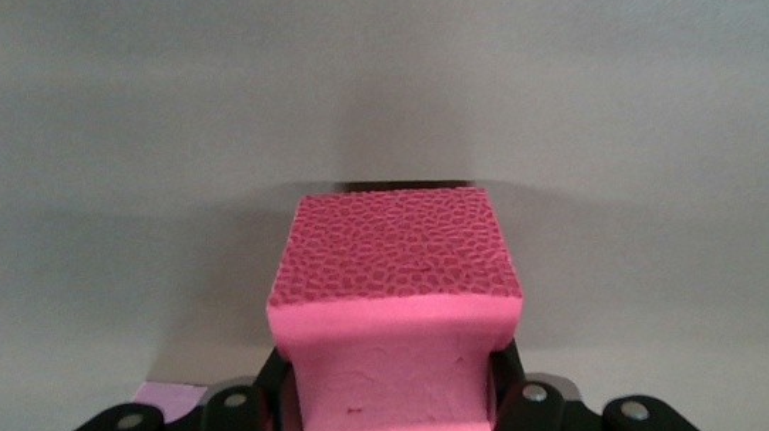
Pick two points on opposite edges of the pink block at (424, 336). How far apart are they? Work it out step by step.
Actual size ≈ 5.5 cm
Opposite edges: (274, 336), (511, 336)
Apparent size = 511 − 274 = 237 px
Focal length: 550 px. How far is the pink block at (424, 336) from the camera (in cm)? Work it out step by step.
Distance from the camera = focal length × actual size ÷ apparent size = 550 × 5.5 ÷ 237 = 12.8 cm
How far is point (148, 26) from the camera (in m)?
0.18
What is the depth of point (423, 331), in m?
0.13
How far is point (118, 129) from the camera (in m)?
0.19
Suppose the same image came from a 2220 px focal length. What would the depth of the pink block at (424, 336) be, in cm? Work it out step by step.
Distance from the camera = focal length × actual size ÷ apparent size = 2220 × 5.5 ÷ 237 = 51.5 cm
